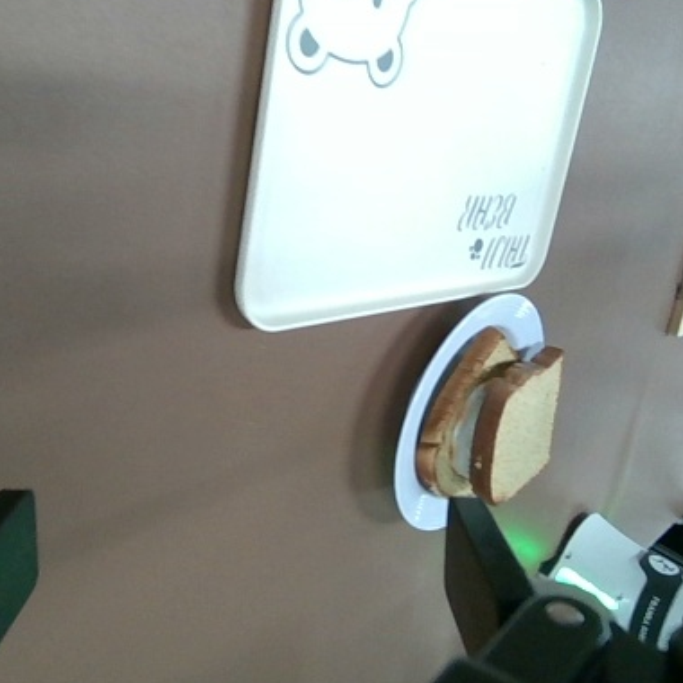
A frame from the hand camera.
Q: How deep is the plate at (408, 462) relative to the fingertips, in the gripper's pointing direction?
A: 377 mm or so.
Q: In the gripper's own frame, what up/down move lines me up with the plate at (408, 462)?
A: It's 125 mm down in the gripper's frame.
